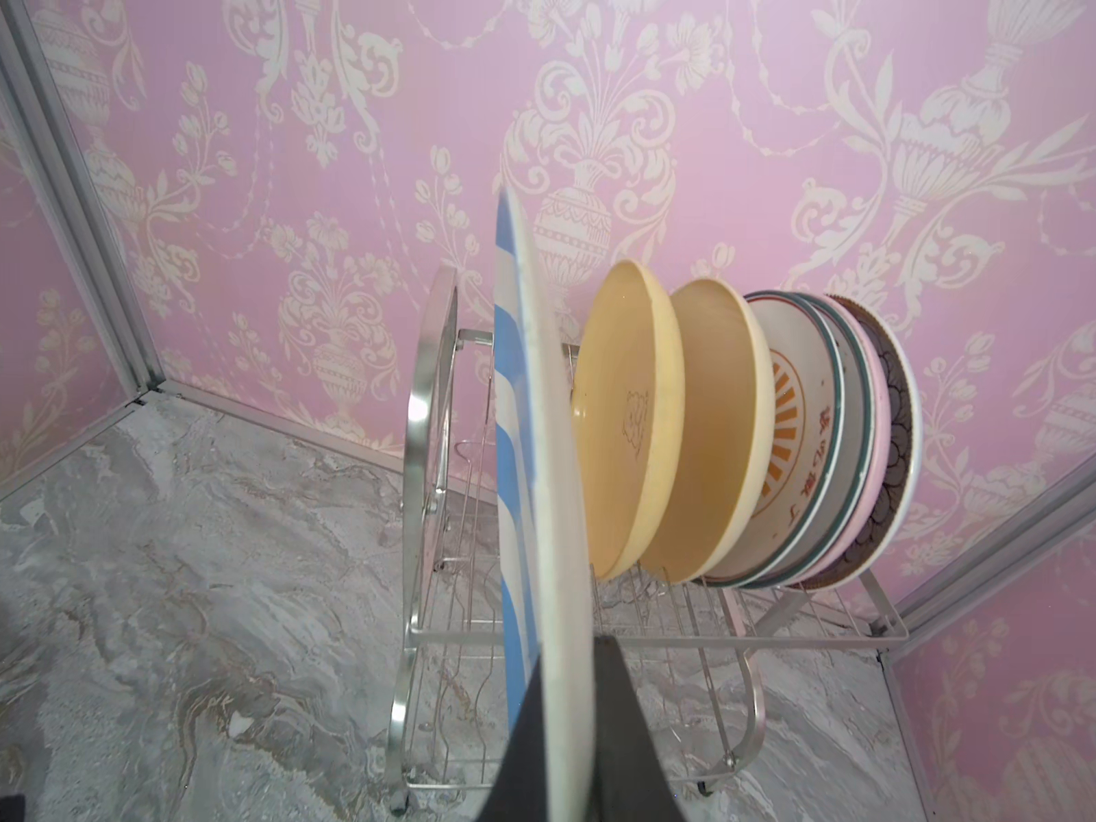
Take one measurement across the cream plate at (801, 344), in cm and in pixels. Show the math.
Real span ~ 15.7 cm
Edges: (763, 571), (803, 303)
Apparent span = sqrt((803 - 763)**2 + (571 - 303)**2) = 271 px
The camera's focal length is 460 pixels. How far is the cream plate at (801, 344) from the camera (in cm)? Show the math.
Distance from the camera = focal length * real span / apparent span = 460 * 15.7 / 271 = 26.6 cm
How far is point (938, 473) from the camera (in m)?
0.545
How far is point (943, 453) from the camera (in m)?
0.528
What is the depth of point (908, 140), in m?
0.375
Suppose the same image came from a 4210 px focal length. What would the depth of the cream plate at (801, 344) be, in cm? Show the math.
Distance from the camera = focal length * real span / apparent span = 4210 * 15.7 / 271 = 243.9 cm
